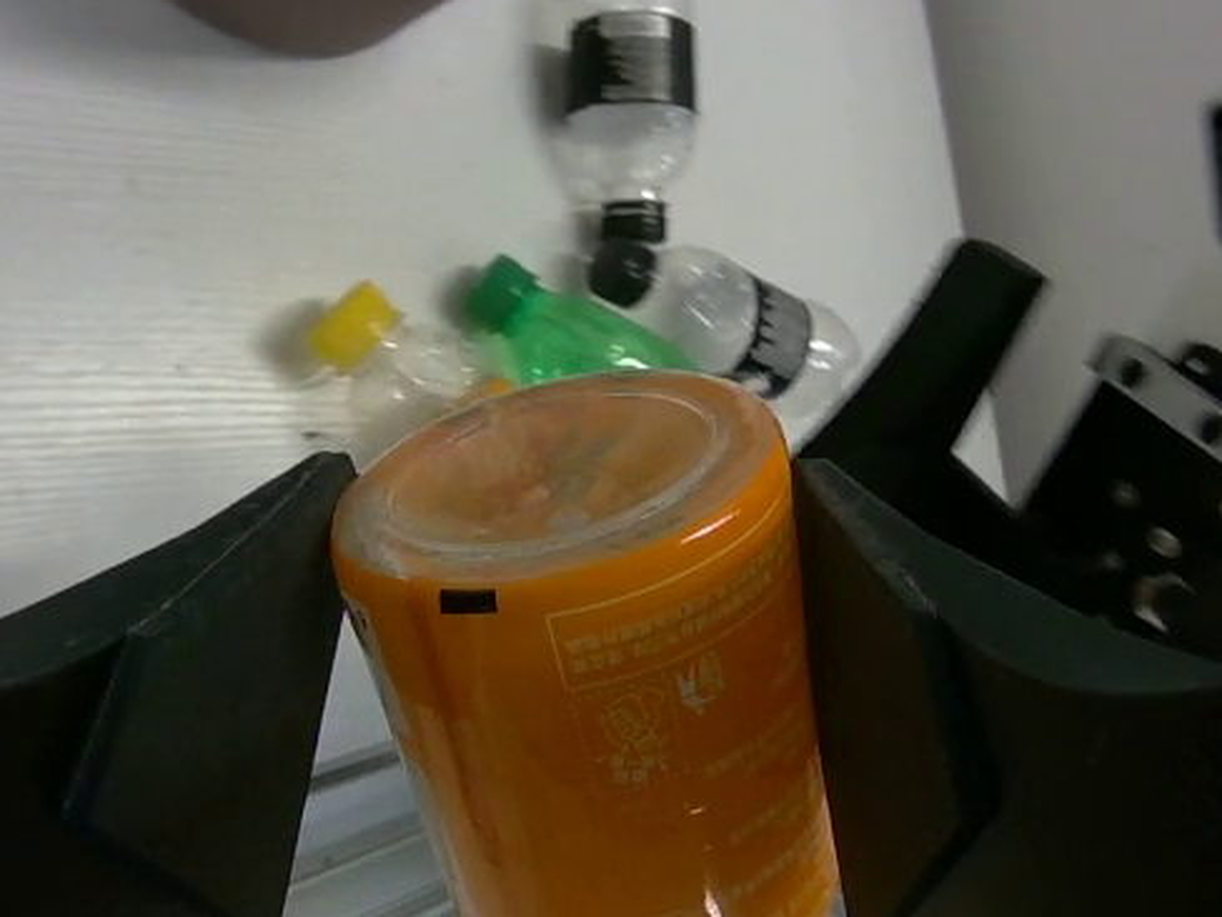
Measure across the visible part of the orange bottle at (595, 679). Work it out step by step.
Physical size ≈ 5.1 cm
Edges: (384, 704), (805, 655)
Apparent size = sqrt((805 - 384)^2 + (704 - 655)^2) = 424 px
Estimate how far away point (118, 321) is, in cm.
31.8
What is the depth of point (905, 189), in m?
0.69
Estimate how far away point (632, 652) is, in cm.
10.5
